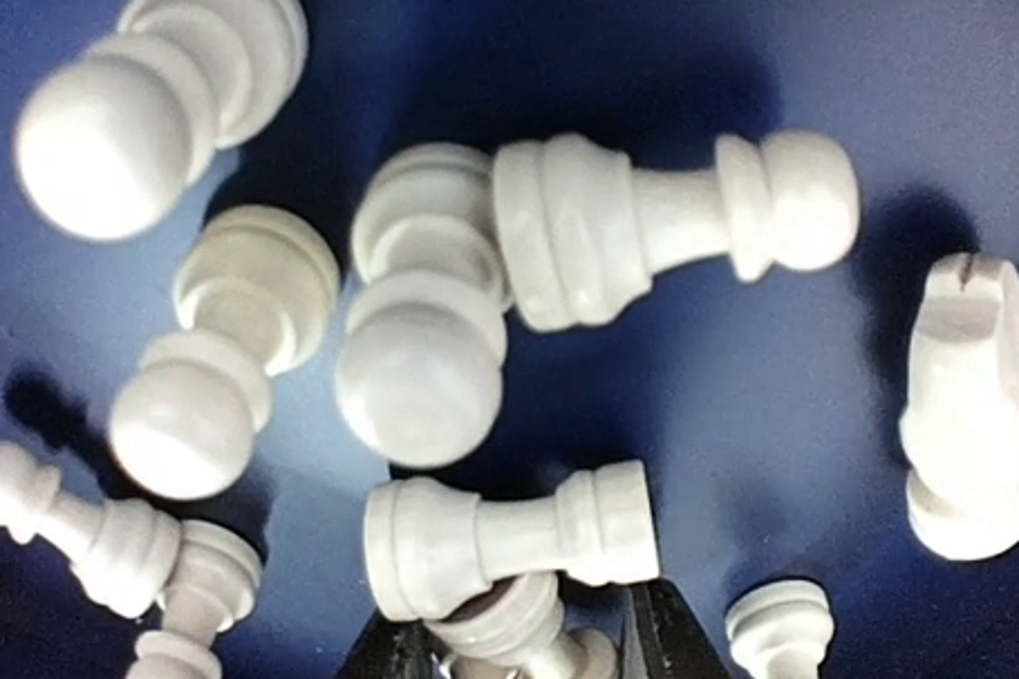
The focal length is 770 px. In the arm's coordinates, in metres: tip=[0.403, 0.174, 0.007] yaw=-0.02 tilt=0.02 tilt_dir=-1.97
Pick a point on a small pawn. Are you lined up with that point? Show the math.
Small pawn: pixel (240, 39)
Spot straight below the gripper: (525, 623)
Gap right in the picture ≈ -0.023 m
Gap up in the picture ≈ 0.077 m
Picture right, in the arm's axes = (cos(yaw), sin(yaw)) = (cos(-0.02), sin(-0.02)) = (1.000, -0.020)
Picture up, in the arm's axes = (-sin(yaw), cos(yaw)) = (0.020, 1.000)
Move = gap right * picture right + gap up * picture up = -0.023 * (1.000, -0.020) + 0.077 * (0.020, 1.000) = (-0.021, 0.077) m
Goal = tip + move = (0.403, 0.174) + (-0.021, 0.077) = (0.382, 0.251) m
Distance to move = sqrt((-0.021)^2 + 0.077^2) = 0.080 m
Lined up (within 0.02 m)? 0.080 >= 0.02, so no
